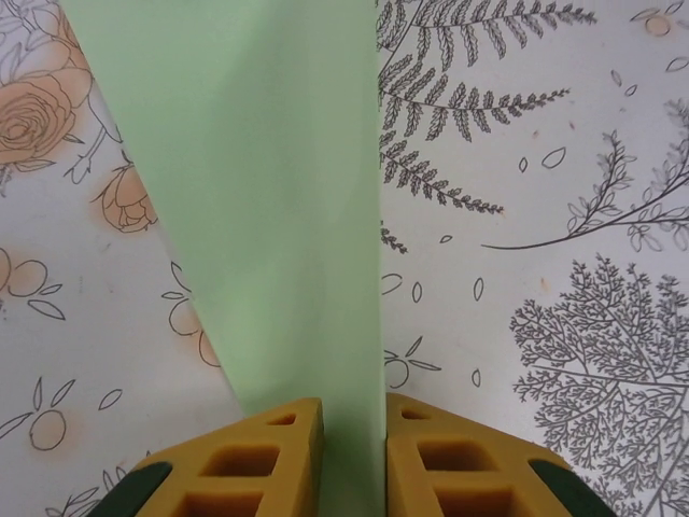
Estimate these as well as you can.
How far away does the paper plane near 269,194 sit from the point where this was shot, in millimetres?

around 107 millimetres

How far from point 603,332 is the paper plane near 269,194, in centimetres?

around 9.0 centimetres

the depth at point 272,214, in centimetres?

around 10.6 centimetres

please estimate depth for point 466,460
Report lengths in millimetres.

around 72 millimetres

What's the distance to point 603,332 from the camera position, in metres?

around 0.104 metres

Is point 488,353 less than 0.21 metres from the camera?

yep

